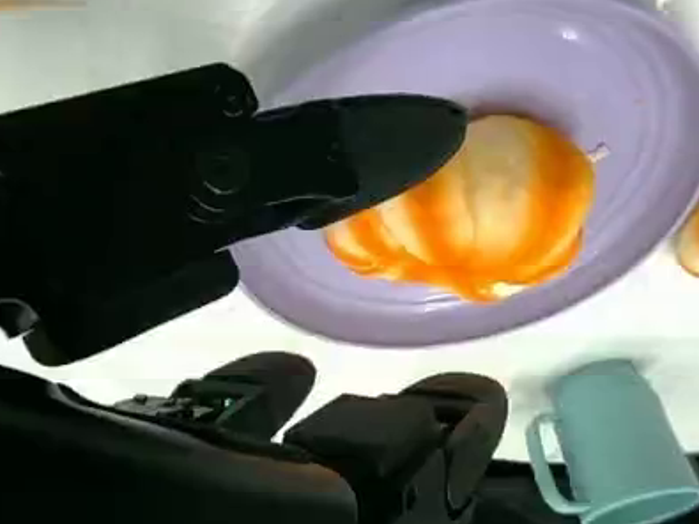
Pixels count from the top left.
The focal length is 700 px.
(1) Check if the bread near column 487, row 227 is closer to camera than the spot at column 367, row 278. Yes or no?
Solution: Yes.
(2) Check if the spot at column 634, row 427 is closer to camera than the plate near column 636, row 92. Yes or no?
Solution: No.
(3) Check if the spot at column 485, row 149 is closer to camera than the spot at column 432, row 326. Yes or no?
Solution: Yes.
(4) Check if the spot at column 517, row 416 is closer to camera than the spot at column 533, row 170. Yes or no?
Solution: No.
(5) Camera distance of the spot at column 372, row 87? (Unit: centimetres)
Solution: 24.2 centimeters.
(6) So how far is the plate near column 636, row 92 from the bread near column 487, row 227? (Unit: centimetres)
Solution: 7.8 centimeters.
